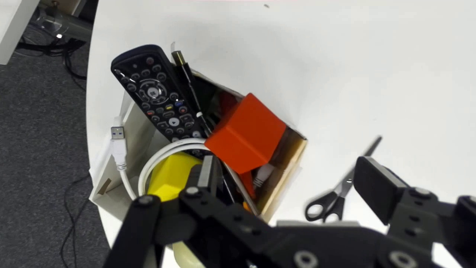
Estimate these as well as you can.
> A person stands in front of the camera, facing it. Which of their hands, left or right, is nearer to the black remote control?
right
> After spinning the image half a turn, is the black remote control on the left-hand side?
no
